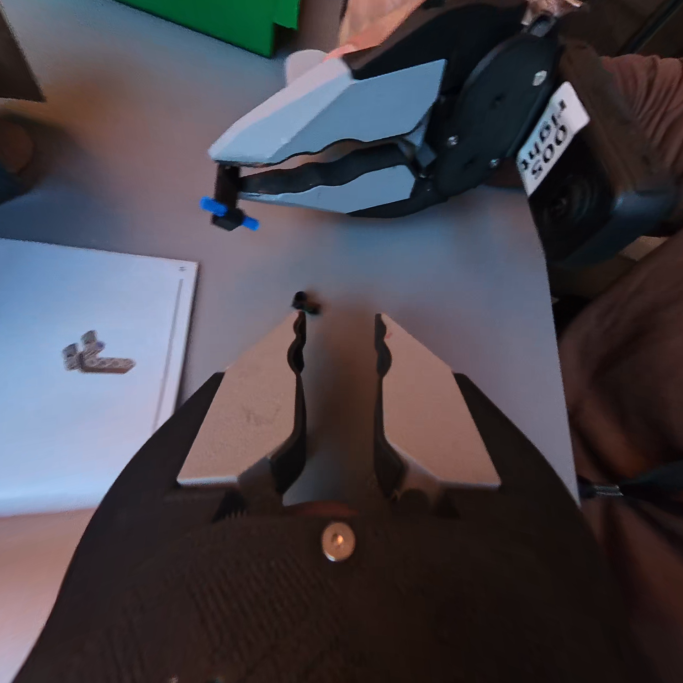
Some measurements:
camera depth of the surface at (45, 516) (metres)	0.11
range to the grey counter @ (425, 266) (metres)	0.21
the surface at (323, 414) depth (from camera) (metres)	0.15
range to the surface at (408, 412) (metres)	0.08
